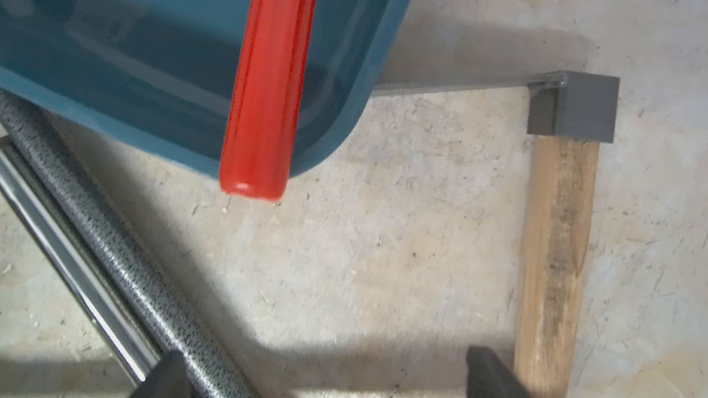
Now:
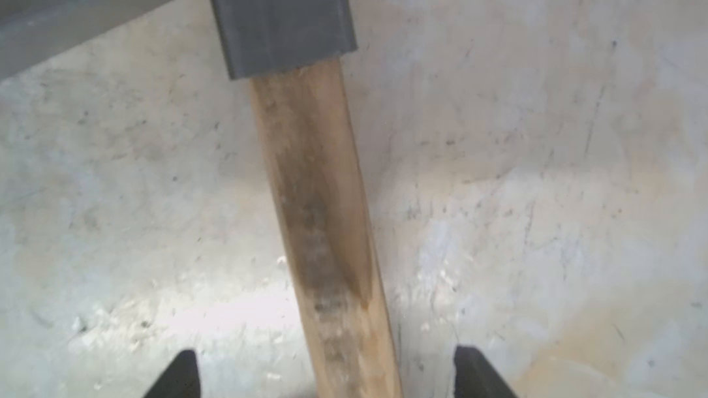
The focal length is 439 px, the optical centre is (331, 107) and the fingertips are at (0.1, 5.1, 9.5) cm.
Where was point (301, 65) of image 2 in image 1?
[586, 140]
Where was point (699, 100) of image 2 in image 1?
out of view
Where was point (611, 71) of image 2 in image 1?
out of view
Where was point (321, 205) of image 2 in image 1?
[572, 212]
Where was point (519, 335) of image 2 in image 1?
[636, 348]
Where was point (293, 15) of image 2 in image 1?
[592, 116]
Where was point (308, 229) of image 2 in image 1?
[561, 222]
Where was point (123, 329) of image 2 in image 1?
[401, 254]
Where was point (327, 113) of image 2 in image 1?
[589, 168]
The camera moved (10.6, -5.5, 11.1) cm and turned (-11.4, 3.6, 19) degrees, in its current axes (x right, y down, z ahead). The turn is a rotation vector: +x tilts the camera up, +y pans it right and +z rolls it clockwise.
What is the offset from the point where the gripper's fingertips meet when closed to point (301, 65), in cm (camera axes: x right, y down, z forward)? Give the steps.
Match in image 1: (586, 140)
Lens distortion: small
With the camera's turn undone = (586, 140) rotated by (11.4, -3.6, -19) degrees = (539, -26)
Disparity in x = 539 − 301 = 238 px
Pixels from centre = 539 − 331 = 208 px
Depth = (focal length × move right − pixels from centre × move ahead) ÷ disparity = (439 × 10.6 − 208 × 11.1) ÷ 238 = (4653.4 − 2308.8) ÷ 238 = 2344.6 ÷ 238 = 9.9 cm
Right of the camera = (x − centre x) × depth ÷ focal length = (301 − 331) × 9.9 ÷ 439 = -0.7 cm
Down from the camera = (y − centre y) × depth ÷ focal length = (65 − 107) × 9.9 ÷ 439 = -0.9 cm
Offset = (right, down, depth) − fingertips = (-0.7, -0.9, 9.9) − (0.1, 5.1, 9.5) = (-0.8, -6.0, 0.4) cm
Between the fingers? no
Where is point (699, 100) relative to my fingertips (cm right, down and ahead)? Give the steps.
Match in image 1: out of view, so can't triangulate
Depth ≈ 13.0 cm
Right of the camera = (x − centre x) × depth ÷ focal length = (699 − 331) × 13.0 ÷ 439 = 10.9 cm
Down from the camera = (y − centre y) × depth ÷ focal length = (100 − 107) × 13.0 ÷ 439 = -0.2 cm
Offset = (right, down, depth) − fingertips = (10.9, -0.2, 13.0) − (0.1, 5.1, 9.5) = (10.8, -5.3, 3.5) cm
Between the fingers? no
